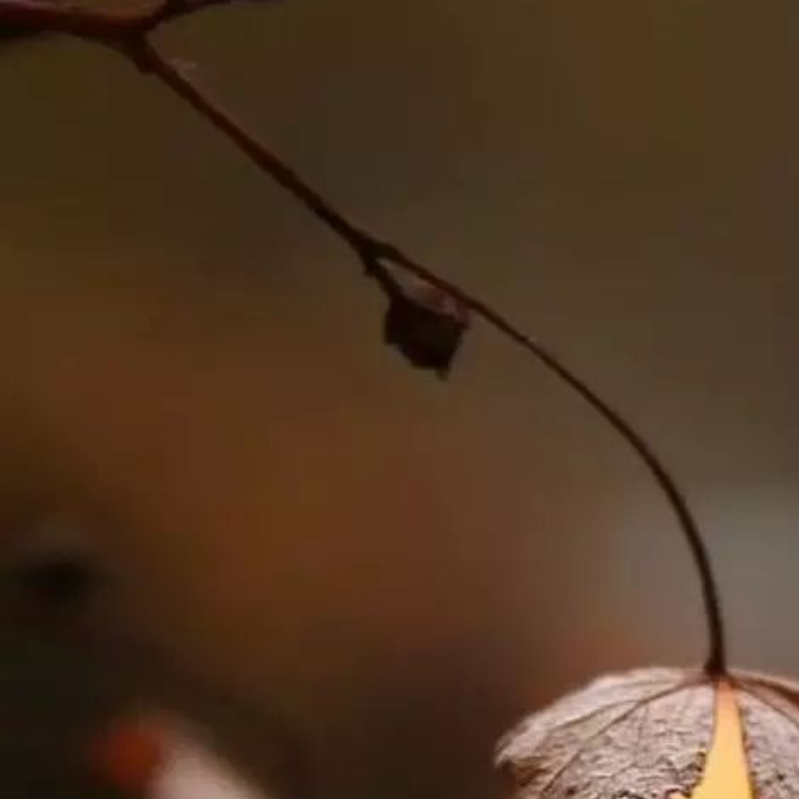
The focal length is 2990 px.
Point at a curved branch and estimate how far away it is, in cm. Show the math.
Location: (469, 299)
Edges: (143, 44), (723, 620)
Apparent span = sqrt((723 - 143)^2 + (620 - 44)^2) = 817 px
Physical span ≈ 5.8 cm
Distance from the camera = focal length * physical span / apparent span = 2990 * 5.8 / 817 = 21.2 cm
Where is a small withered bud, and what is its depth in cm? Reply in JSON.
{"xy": [426, 326], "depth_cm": 21.8}
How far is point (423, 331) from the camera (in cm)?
21.8
